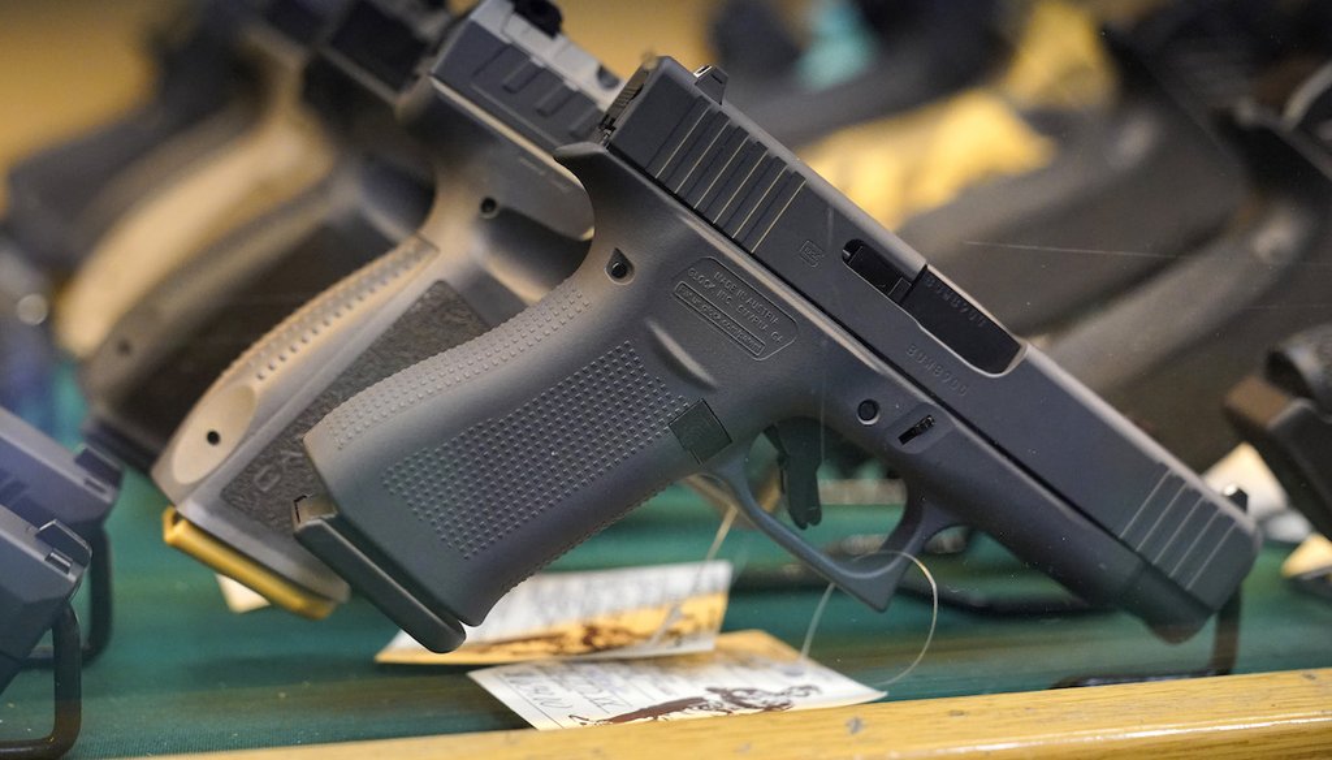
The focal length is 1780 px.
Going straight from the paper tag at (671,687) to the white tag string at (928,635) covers 0.065 m.
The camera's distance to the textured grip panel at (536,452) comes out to 0.370 m.
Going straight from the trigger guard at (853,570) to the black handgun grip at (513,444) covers 0.089 m.
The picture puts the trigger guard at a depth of 0.407 m.
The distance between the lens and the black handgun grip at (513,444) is 0.368 m.
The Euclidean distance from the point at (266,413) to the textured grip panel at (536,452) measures 0.081 m.
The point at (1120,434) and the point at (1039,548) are 0.032 m apart.
